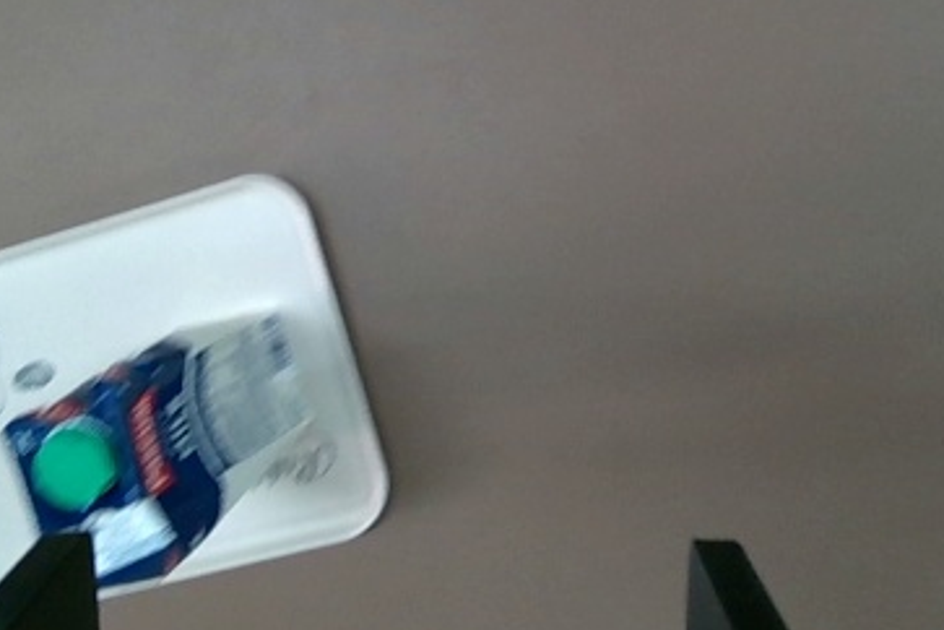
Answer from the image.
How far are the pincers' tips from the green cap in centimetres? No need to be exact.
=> 30
